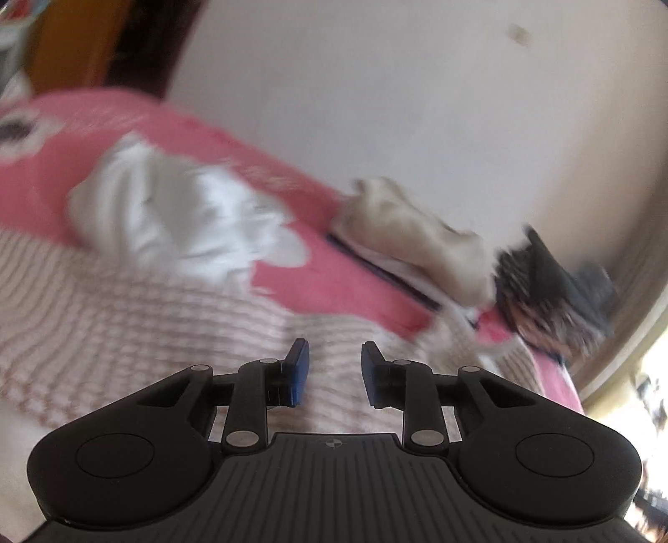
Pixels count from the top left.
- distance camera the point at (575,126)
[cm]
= 99.7
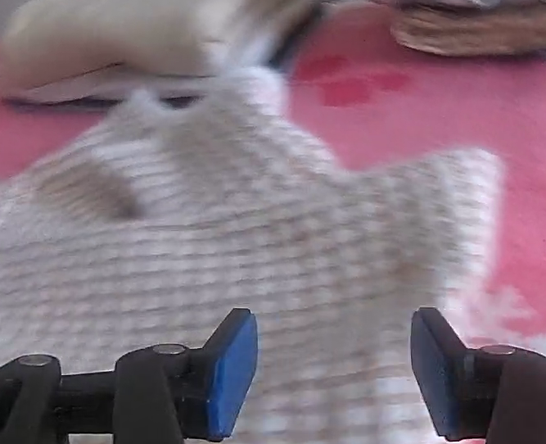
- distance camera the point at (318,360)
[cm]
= 22.0
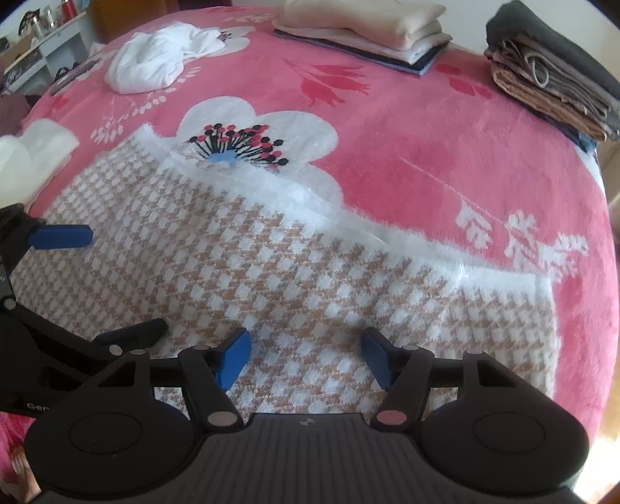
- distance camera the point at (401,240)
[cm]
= 14.9
